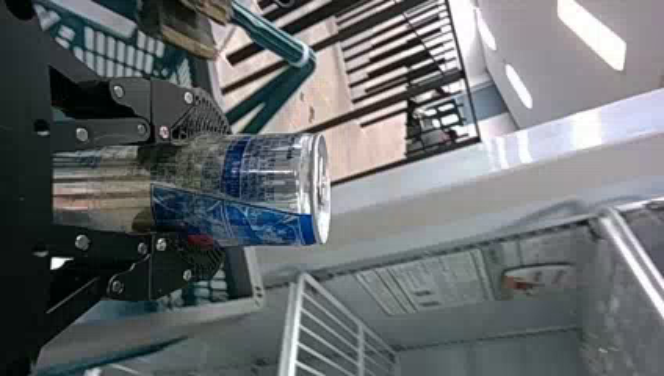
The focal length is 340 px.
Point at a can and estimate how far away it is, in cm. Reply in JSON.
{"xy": [234, 190], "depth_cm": 14.6}
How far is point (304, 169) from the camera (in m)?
0.148
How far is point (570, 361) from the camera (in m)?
0.492
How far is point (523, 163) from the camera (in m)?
0.267
